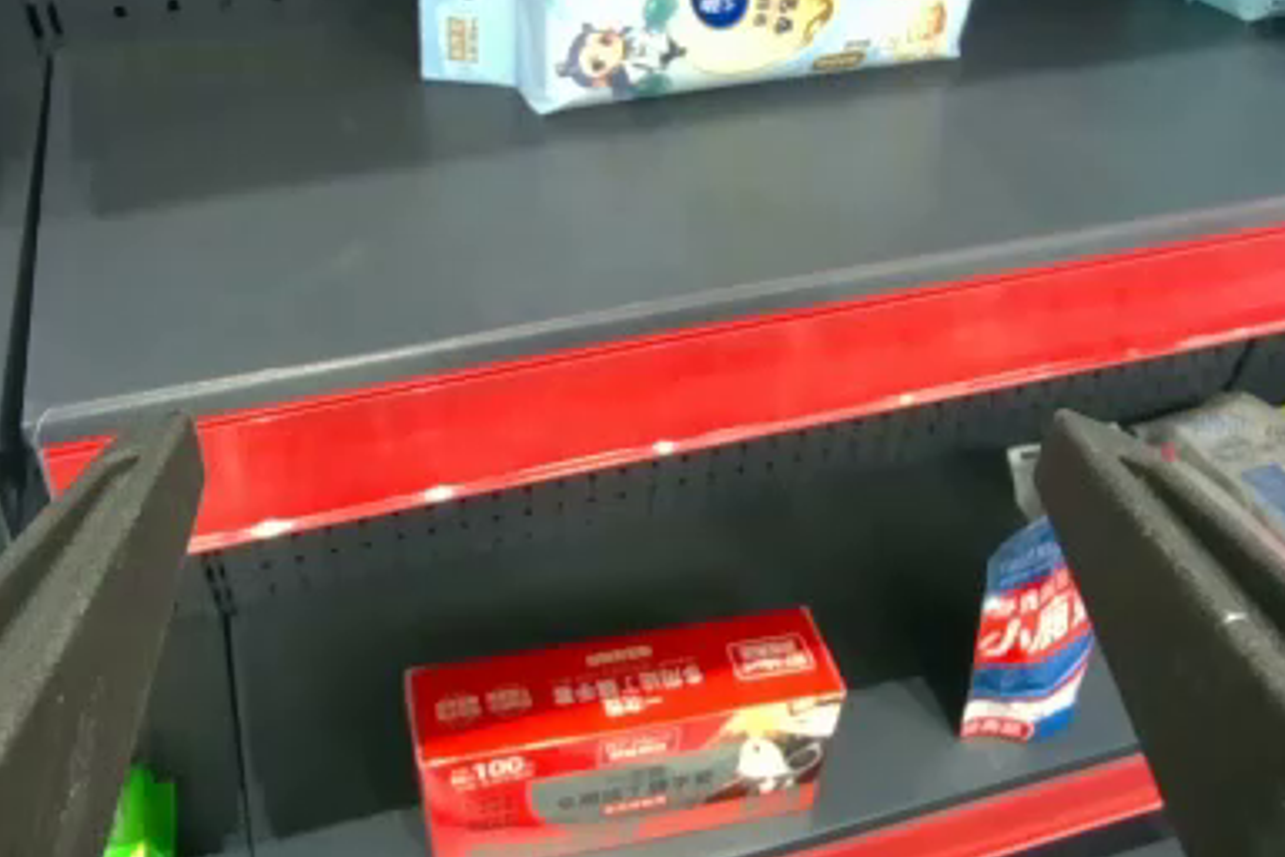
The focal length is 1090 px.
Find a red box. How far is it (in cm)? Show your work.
Pixel: (637, 738)
Edge pixels: (422, 774), (840, 701)
Apparent size = sqrt((840 - 422)^2 + (774 - 701)^2) = 424 px
Actual size ≈ 23.7 cm
Distance = focal length * actual size / apparent size = 1090 * 23.7 / 424 = 60.9 cm
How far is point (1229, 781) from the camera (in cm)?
9.6
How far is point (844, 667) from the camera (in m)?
0.771
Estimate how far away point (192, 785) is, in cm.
72.3
